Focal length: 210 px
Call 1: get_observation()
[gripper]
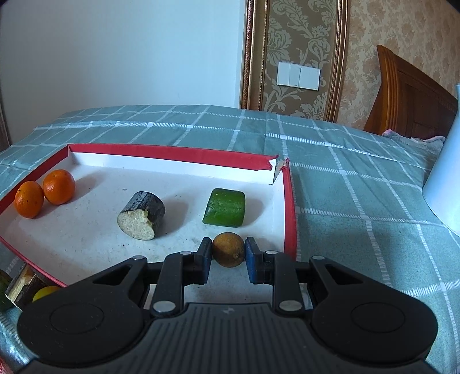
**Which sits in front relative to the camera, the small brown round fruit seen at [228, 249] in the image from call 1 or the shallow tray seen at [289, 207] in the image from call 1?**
It looks like the small brown round fruit is nearer.

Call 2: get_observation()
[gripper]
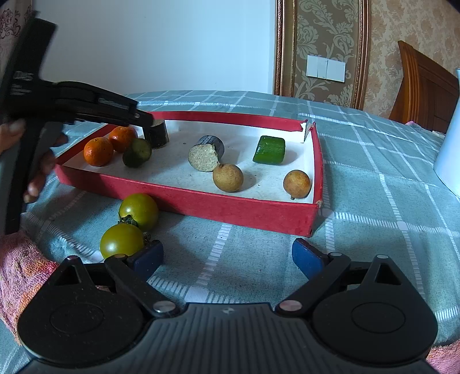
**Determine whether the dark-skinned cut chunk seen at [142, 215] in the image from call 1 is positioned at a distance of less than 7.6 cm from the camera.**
Nope

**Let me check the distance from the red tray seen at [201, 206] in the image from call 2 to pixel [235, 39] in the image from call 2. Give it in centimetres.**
82.5 cm or so.

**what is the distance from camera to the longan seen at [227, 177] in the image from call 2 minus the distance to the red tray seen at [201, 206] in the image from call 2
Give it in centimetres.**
It's 3.0 cm farther away.

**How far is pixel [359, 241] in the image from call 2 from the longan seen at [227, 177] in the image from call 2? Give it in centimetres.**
It's about 13.2 cm.

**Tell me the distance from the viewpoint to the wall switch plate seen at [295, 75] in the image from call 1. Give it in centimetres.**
Its depth is about 67.4 cm.

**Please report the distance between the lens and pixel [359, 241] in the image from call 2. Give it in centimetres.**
About 15.9 cm.

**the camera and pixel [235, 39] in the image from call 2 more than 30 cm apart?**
Yep

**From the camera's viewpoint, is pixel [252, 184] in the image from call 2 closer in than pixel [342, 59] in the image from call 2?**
Yep

